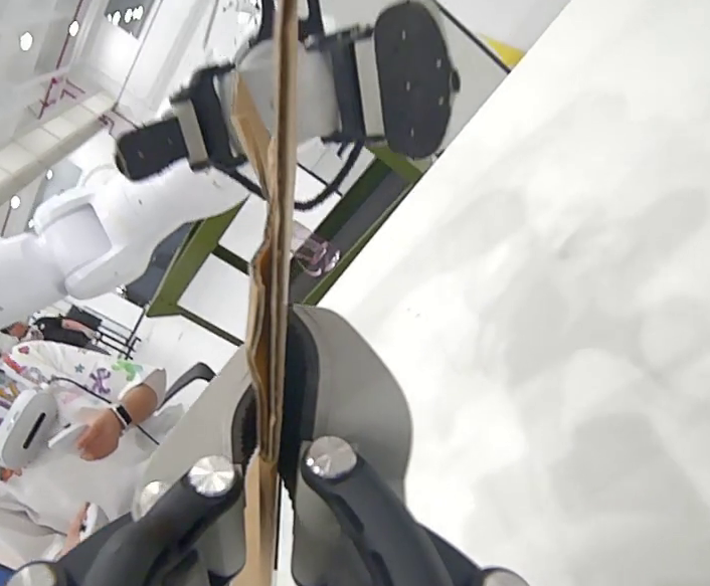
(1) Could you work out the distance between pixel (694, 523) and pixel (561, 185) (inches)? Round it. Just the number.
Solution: 11
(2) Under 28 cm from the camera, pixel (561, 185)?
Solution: No.
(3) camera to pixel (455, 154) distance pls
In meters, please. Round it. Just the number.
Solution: 0.59
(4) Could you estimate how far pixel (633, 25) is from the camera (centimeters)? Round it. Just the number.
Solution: 43
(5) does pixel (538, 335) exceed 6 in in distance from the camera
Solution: Yes.
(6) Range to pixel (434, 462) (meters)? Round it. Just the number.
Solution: 0.37
